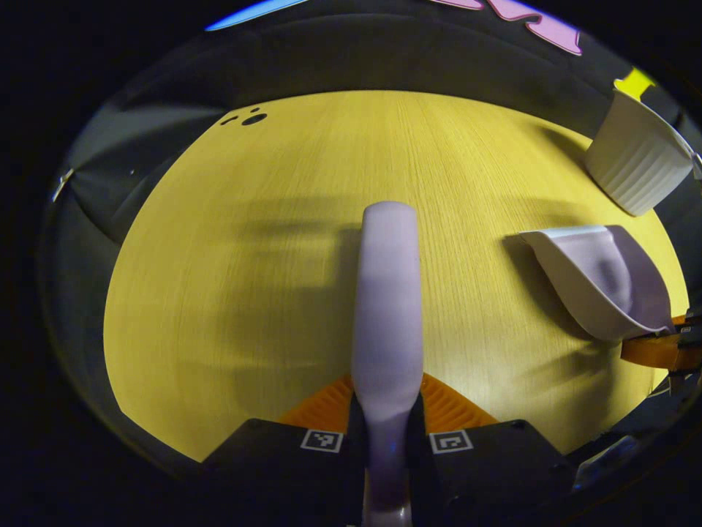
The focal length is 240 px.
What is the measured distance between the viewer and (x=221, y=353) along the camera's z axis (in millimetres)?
175

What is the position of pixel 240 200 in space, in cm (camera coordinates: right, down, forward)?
(-13.5, -8.5, 25.2)

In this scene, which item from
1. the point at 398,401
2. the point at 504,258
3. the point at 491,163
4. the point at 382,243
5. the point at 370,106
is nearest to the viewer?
the point at 398,401

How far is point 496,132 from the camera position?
0.293m

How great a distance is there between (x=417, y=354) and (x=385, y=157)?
25.7 cm

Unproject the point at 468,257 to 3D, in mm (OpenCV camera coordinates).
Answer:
(106, -7, 193)

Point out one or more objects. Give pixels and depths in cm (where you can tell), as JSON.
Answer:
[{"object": "pale lilac broom", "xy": [387, 307], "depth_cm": 11.5}, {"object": "bin", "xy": [637, 165]}, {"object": "yellow desktop", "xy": [246, 256], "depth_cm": 21.5}, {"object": "dustpan", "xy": [600, 282]}]

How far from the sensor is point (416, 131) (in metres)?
0.292

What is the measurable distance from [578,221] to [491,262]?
189 millimetres

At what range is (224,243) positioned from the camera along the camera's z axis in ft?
0.744

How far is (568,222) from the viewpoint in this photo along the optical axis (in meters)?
0.200

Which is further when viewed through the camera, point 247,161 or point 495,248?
point 247,161

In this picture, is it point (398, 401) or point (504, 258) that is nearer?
point (398, 401)

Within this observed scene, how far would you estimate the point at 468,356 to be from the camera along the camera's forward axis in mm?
154

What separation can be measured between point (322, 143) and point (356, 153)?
0.194 ft

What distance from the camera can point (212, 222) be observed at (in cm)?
24.4

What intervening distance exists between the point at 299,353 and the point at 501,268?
0.646ft

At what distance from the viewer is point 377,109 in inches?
13.26
